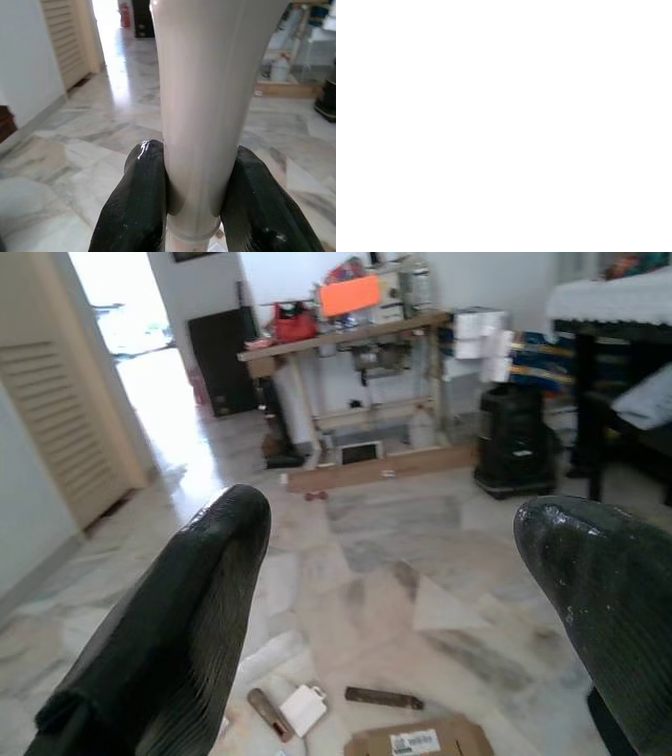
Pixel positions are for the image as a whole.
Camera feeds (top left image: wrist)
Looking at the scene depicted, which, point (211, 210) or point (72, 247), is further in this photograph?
point (72, 247)

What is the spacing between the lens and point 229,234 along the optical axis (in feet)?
0.257

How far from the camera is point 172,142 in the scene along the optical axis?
0.225 feet

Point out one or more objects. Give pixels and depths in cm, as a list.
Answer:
- handle [201,109]: 6.0 cm

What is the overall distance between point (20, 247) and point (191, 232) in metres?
1.110

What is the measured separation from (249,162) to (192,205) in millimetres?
23

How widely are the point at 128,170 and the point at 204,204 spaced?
2.6 cm

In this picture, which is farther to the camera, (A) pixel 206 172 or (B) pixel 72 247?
(B) pixel 72 247

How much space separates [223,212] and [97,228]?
0.045m

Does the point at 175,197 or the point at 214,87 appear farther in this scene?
the point at 175,197

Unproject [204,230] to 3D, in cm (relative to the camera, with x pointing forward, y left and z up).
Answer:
(8.9, -1.3, -3.8)

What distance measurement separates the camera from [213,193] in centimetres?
7.6

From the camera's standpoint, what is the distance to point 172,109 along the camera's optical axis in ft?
0.210

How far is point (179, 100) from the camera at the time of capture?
61 mm

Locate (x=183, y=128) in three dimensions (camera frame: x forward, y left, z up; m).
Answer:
(0.064, -0.004, -0.001)

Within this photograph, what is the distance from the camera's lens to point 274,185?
0.222ft

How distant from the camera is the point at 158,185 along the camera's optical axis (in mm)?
70

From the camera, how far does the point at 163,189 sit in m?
0.070
